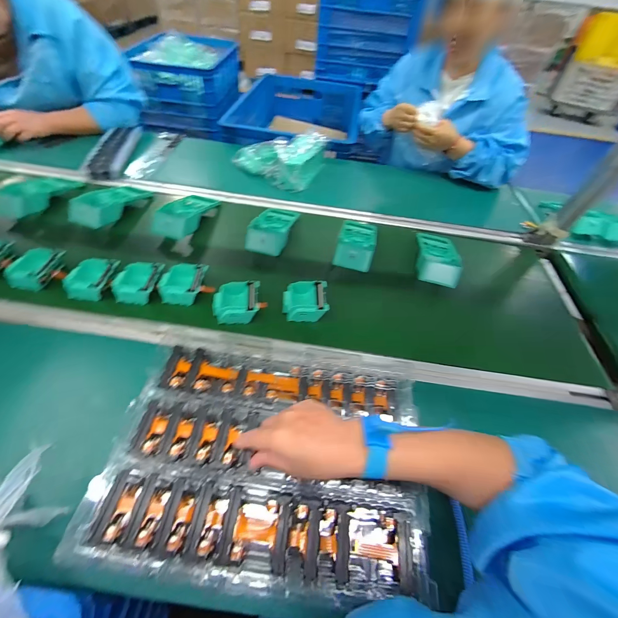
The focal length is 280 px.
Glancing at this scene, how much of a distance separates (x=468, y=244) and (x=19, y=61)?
4.577 ft

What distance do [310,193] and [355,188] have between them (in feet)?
0.599

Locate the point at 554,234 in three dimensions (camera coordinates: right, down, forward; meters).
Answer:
(0.668, -0.202, 0.765)

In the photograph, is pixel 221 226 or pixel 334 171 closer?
pixel 221 226

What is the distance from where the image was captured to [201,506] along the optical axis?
0.310 m

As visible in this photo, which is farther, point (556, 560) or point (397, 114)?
point (397, 114)

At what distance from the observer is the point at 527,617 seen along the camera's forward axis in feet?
0.640

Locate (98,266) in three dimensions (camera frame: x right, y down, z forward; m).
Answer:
(-0.406, -0.081, 0.541)

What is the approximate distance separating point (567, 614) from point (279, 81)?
190.8 centimetres

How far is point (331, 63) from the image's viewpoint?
1.434 m

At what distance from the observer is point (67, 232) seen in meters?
0.673

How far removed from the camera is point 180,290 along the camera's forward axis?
21.05 inches

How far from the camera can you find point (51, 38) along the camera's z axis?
0.809 metres

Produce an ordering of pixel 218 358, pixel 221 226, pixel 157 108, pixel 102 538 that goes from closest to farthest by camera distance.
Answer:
pixel 102 538 → pixel 218 358 → pixel 221 226 → pixel 157 108

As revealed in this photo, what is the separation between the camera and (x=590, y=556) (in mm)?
191

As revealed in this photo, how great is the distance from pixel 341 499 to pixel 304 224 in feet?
1.975

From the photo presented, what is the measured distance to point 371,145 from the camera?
1068 mm

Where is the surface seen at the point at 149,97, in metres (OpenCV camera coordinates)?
(-0.839, -1.111, 1.477)

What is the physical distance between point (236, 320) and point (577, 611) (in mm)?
488

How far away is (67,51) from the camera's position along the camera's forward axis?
83.2 cm

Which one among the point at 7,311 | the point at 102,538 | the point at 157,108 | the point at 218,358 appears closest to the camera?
the point at 102,538

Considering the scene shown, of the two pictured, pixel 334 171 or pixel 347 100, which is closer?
pixel 334 171

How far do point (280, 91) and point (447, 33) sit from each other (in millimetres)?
920
